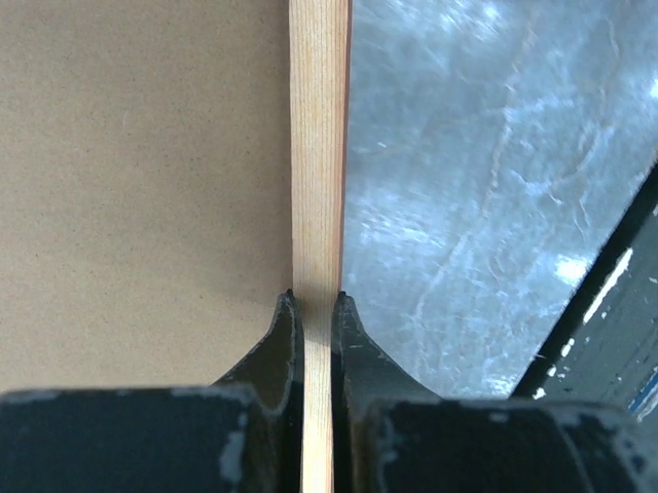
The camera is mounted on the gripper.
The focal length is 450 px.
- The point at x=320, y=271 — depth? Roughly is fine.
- 14 centimeters
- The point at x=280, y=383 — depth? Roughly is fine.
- 8 centimeters
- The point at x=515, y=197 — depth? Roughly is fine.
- 20 centimeters
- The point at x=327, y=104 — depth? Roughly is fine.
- 12 centimeters
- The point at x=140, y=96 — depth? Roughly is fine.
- 16 centimeters
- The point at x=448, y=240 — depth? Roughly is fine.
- 21 centimeters
